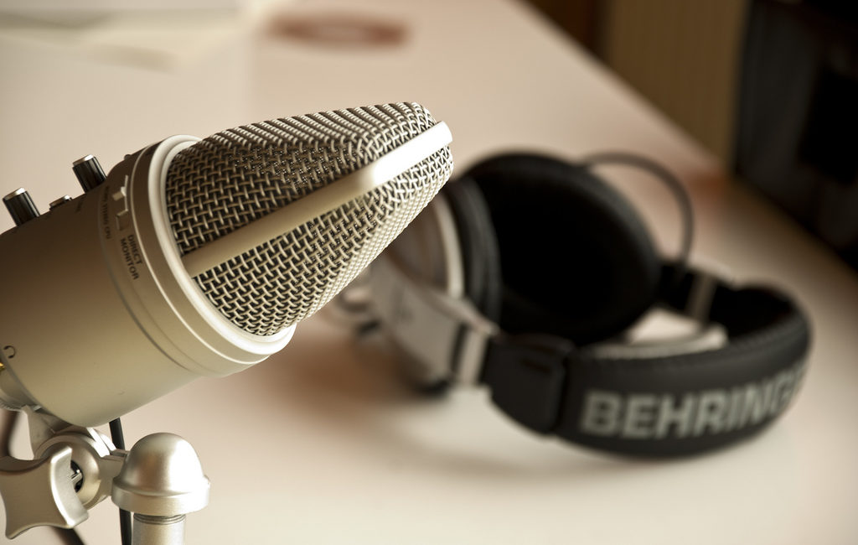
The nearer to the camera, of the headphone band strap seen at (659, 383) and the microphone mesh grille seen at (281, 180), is the microphone mesh grille.
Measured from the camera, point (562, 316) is 650 mm away.
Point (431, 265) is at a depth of 575 mm.
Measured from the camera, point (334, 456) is 553 mm away.
